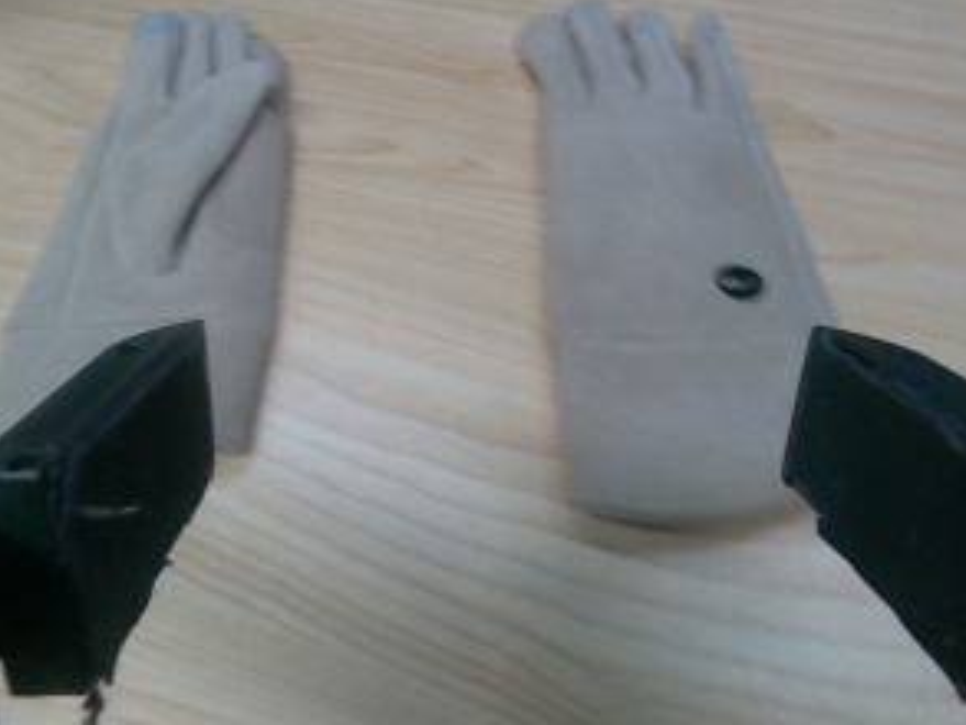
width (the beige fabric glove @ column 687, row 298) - 0.087 m
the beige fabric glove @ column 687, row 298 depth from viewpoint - 0.221 m
